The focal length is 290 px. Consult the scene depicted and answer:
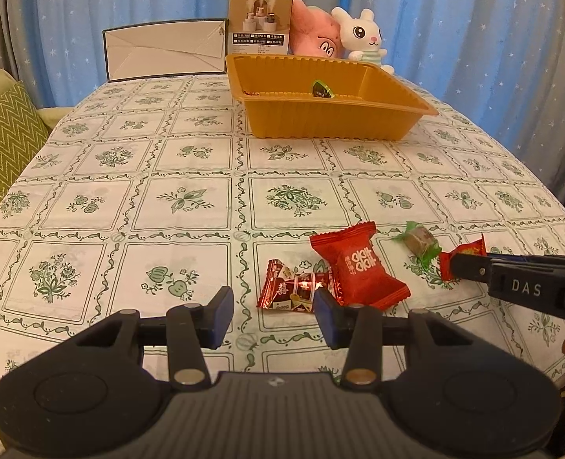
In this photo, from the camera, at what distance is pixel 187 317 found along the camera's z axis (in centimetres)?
8.7

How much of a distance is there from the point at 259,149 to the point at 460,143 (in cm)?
34.9

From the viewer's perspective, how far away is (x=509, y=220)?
0.905 ft

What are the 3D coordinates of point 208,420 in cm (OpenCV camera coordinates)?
(-1.4, 3.7, 4.7)

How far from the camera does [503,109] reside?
81.4 cm

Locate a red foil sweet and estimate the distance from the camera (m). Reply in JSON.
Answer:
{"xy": [295, 289], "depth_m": 0.177}

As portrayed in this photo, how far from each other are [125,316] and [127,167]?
0.25m

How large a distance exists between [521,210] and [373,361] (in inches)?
14.97

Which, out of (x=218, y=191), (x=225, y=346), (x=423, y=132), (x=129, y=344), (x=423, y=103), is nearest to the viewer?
(x=129, y=344)

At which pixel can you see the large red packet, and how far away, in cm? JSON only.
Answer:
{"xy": [358, 268], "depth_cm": 18.0}

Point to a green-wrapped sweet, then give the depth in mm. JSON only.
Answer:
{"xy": [421, 242], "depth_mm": 220}

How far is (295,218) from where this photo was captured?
24.5 cm

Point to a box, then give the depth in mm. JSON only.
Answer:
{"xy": [260, 24], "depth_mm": 504}

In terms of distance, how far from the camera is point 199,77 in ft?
1.71

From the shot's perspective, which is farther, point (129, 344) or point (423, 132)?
point (423, 132)

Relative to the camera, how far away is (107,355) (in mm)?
60

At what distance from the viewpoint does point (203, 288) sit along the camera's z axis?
0.615 ft

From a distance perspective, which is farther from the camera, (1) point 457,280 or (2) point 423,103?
(2) point 423,103

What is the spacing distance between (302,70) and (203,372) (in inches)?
19.21

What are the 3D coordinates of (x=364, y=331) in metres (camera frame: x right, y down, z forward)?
(0.024, 0.030, 0.081)

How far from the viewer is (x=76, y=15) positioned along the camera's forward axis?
0.67 meters

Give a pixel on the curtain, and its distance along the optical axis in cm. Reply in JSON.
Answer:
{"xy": [499, 52], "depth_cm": 63.3}

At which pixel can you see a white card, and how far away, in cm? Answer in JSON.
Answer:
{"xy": [165, 54], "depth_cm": 49.6}
